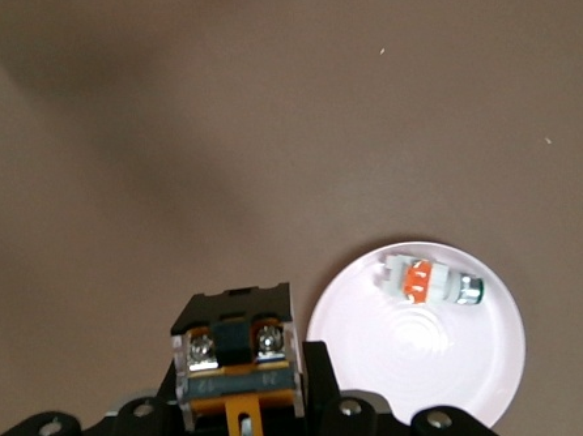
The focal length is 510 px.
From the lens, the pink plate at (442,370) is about 0.454 metres away.
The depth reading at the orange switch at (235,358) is 0.120 metres.
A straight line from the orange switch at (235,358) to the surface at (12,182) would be 0.396 metres long.
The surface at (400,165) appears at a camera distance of 0.442 metres.
